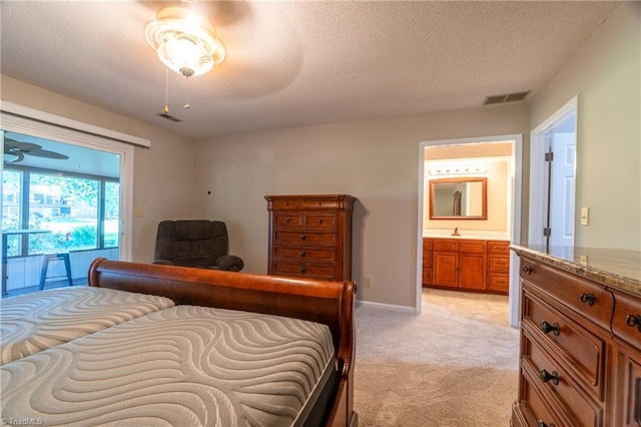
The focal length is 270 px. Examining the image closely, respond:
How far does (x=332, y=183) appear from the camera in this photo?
359 centimetres

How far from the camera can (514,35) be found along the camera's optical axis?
178 cm

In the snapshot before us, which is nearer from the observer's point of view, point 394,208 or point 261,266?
point 394,208

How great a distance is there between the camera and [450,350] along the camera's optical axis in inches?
91.6

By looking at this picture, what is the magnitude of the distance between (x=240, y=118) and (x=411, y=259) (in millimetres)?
2741

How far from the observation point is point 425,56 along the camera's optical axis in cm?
204

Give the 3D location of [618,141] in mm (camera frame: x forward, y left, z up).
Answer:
(1508, -1666, 400)

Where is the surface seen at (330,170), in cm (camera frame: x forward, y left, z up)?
(361, -13, 57)

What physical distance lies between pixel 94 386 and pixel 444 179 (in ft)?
16.1

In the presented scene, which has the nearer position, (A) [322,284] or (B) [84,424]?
(B) [84,424]

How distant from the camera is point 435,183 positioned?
473 centimetres

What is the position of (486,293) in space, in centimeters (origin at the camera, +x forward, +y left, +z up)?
(402, -247, -119)

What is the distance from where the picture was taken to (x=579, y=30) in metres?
1.71

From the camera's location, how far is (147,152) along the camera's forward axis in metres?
3.65

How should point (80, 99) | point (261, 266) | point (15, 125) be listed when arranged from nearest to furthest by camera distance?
point (15, 125) < point (80, 99) < point (261, 266)

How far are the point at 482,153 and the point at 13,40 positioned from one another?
5.14 meters

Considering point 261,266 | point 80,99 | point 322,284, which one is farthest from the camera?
point 261,266

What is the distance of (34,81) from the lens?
2.50 m

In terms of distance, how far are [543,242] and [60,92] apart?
510 centimetres

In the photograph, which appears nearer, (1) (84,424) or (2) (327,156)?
(1) (84,424)

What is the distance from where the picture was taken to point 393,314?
319cm

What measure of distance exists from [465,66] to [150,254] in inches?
166

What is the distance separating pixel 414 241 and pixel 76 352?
3.03m
